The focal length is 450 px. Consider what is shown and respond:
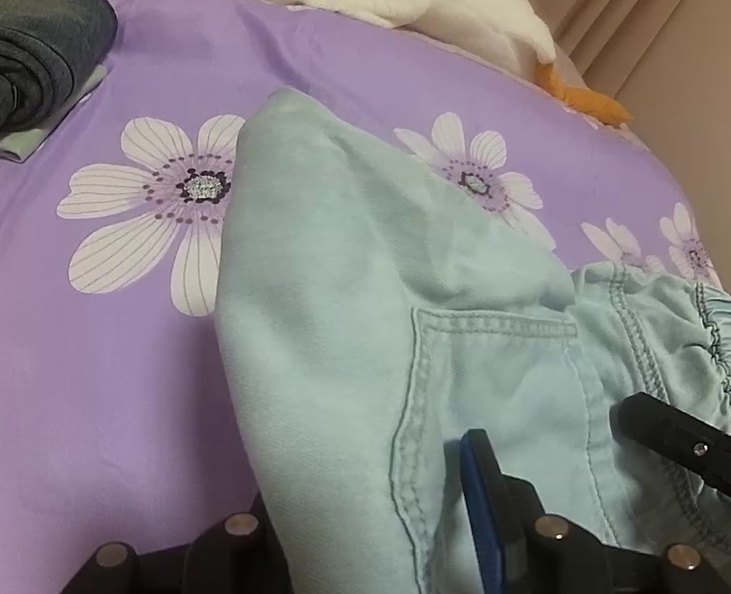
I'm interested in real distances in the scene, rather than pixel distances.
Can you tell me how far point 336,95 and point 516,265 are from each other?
441 mm

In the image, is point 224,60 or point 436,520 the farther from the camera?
point 224,60

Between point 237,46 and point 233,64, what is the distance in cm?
2.6

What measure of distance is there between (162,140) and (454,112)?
0.400 metres

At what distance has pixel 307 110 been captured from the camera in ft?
0.418

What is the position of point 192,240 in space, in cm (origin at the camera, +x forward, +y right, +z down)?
(31.7, -13.1, -4.4)

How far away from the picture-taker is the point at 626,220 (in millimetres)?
682

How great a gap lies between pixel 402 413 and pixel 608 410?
0.102 meters

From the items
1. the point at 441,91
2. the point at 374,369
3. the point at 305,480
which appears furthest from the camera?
the point at 441,91

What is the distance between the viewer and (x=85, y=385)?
21.9 centimetres

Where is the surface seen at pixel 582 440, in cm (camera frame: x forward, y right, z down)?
(14.6, 8.1, 5.3)

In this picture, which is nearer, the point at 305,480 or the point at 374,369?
the point at 305,480

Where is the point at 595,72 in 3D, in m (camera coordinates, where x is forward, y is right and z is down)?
(1.417, 0.872, -0.902)

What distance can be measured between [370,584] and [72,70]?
1.485 ft

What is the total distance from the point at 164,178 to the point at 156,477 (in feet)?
0.822

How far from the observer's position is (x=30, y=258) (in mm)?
249

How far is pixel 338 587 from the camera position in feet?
0.237

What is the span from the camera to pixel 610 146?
0.746m

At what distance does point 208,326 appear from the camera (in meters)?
0.277

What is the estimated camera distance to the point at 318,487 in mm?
82

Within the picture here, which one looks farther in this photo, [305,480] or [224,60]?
[224,60]

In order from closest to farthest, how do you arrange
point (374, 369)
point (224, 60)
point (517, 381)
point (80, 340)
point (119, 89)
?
1. point (374, 369)
2. point (517, 381)
3. point (80, 340)
4. point (119, 89)
5. point (224, 60)

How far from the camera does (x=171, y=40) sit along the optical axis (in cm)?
44.1
